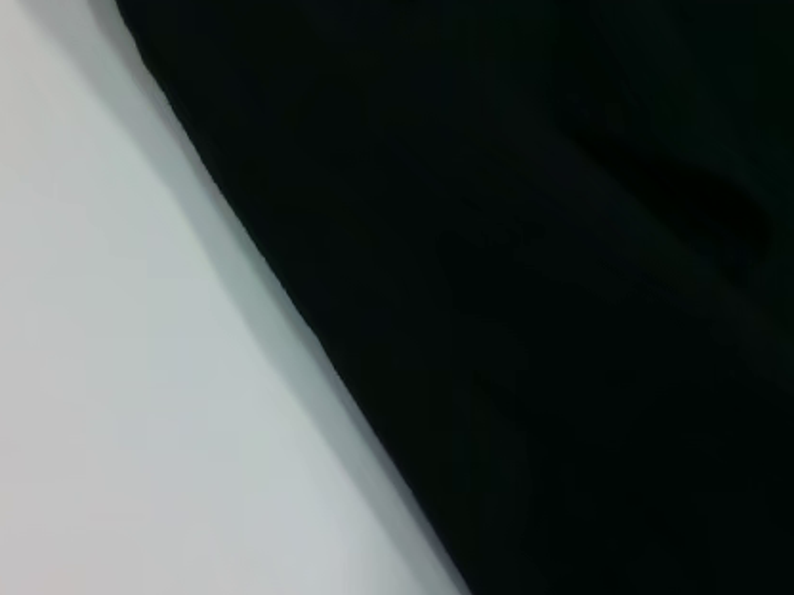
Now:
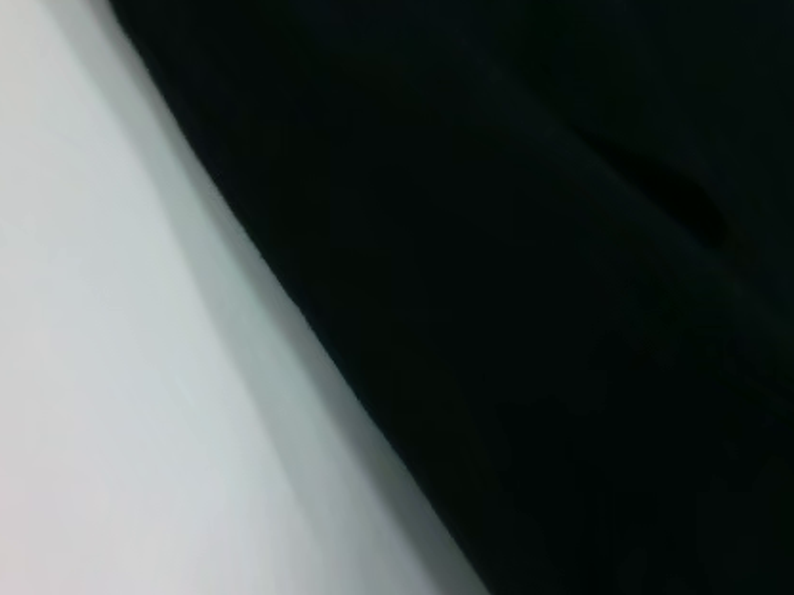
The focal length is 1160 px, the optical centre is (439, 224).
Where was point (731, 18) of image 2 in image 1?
[781, 10]
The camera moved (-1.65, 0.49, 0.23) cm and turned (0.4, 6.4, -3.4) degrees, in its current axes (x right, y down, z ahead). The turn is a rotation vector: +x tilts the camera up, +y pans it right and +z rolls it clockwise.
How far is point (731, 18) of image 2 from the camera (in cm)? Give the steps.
In image 1: (781, 10)
Lens distortion: small
Corrected for the turn = (781, 10) rotated by (-0.4, -6.4, 3.4) degrees = (655, 40)
Shift in x = 655 − 731 = -76 px
Pixels from centre = 655 − 439 = 216 px
Depth = (focal length × move right − pixels from centre × move ahead) ÷ shift = (1160 × (-1.65) − 216 × 0.23) ÷ (-76) = (-1914 − 49.68) ÷ (-76) = -1963.68 ÷ (-76) = 25.8 cm
